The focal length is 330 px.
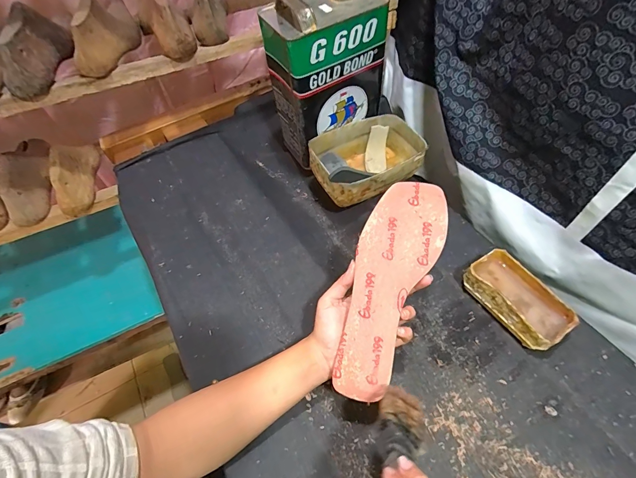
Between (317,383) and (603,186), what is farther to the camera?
(603,186)

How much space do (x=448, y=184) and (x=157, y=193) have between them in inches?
25.79

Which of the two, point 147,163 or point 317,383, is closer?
point 317,383

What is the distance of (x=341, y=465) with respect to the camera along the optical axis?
14.09 inches

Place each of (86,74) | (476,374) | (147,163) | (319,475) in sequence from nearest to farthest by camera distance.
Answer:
1. (319,475)
2. (476,374)
3. (86,74)
4. (147,163)

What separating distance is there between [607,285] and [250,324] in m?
0.594

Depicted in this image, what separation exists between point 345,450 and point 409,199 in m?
0.288

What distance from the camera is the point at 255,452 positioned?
0.364 m

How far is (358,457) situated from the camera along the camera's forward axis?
362mm

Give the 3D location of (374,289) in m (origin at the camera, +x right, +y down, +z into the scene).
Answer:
(0.061, 0.054, 0.352)

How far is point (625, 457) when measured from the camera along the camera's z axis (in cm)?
35.3

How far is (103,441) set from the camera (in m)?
0.288

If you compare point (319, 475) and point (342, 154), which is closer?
point (319, 475)

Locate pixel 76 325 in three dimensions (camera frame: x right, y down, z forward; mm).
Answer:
(-528, 188, 723)

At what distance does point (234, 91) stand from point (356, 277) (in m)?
0.597

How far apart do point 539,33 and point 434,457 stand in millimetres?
576

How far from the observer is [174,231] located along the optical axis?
21.47 inches

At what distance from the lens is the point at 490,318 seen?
1.454 feet

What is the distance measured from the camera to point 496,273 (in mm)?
461

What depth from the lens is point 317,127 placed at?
1.782 ft

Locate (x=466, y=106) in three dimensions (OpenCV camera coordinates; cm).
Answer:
(27.9, -25.0, 62.1)

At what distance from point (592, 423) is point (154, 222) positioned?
656mm

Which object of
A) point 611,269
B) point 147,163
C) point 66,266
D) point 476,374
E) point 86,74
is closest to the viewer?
point 476,374
